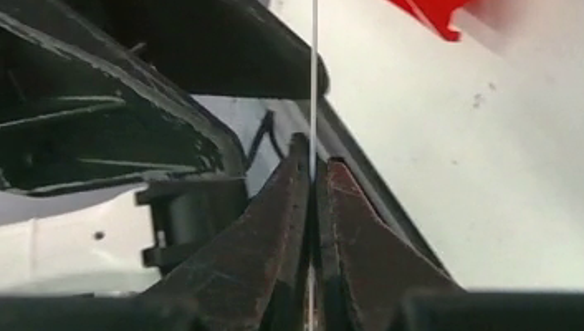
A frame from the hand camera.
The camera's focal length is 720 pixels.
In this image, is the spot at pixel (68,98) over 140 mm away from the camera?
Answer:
yes
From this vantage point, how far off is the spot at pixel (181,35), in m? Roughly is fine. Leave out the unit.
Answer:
0.23
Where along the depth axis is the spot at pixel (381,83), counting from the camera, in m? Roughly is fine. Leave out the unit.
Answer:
0.52
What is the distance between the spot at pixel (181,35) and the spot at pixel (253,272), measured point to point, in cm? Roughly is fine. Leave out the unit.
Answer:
16
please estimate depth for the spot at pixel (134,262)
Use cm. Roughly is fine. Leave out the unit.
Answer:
52
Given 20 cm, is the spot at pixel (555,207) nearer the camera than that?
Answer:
no
